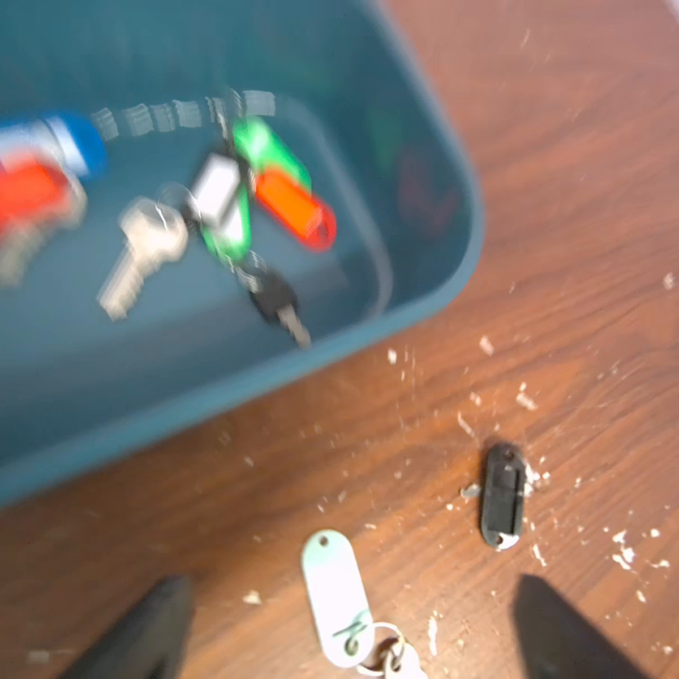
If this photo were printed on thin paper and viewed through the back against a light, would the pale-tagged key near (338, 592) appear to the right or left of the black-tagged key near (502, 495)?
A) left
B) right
B
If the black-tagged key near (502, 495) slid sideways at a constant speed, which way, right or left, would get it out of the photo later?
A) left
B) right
A
